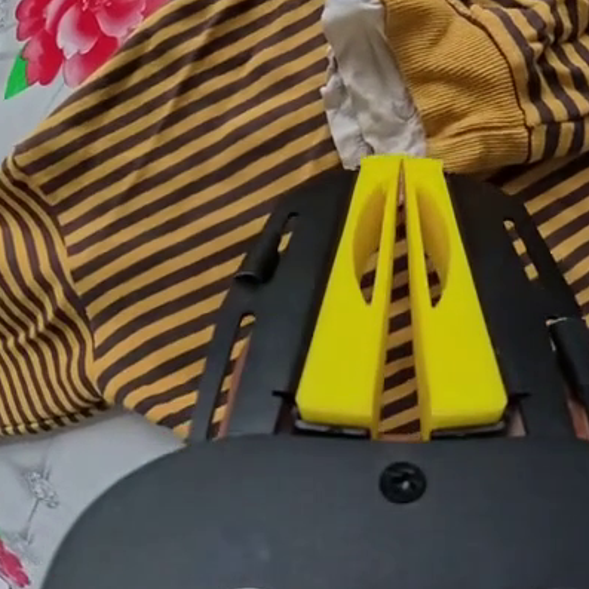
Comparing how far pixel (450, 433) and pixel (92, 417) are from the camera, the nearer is pixel (450, 433).
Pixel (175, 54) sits 0.191 meters from the camera.
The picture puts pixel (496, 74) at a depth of 0.142 meters.
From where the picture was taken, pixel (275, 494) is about 0.058 meters away.
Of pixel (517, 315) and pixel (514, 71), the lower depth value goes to pixel (517, 315).
